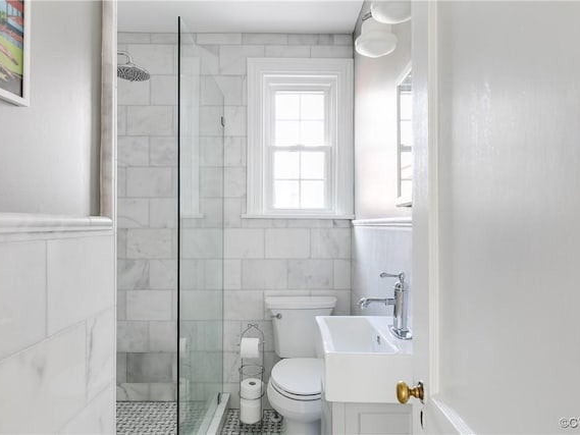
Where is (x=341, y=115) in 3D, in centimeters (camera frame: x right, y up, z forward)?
(39, 76, 309)

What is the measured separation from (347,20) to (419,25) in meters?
2.11

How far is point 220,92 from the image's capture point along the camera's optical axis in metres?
2.88

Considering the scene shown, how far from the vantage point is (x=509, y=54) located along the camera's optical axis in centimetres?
59

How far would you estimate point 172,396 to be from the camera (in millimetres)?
2977

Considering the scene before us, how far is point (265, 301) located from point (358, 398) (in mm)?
1601

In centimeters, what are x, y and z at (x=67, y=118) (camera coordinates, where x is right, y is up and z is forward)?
(-50, 22, 95)

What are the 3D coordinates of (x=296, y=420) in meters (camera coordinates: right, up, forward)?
(0.03, -1.07, 2.19)

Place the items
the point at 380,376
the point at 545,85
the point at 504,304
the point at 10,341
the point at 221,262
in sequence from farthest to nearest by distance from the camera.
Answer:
the point at 221,262 > the point at 380,376 > the point at 10,341 > the point at 504,304 > the point at 545,85

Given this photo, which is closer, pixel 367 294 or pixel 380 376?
pixel 380 376

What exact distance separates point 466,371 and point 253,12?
2.69 meters

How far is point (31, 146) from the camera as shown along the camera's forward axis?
0.82 meters

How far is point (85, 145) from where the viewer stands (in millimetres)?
1038

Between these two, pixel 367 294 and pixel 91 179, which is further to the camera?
pixel 367 294

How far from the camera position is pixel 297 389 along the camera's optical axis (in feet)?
7.09

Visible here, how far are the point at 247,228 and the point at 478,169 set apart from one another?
8.08ft

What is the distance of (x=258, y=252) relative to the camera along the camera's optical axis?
3053 mm

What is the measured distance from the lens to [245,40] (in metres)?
3.08

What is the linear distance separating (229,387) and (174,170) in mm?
1619

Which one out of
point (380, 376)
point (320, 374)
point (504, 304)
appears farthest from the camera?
point (320, 374)

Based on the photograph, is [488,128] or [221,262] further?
[221,262]

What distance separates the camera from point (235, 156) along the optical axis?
307cm

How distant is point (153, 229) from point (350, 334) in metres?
1.71
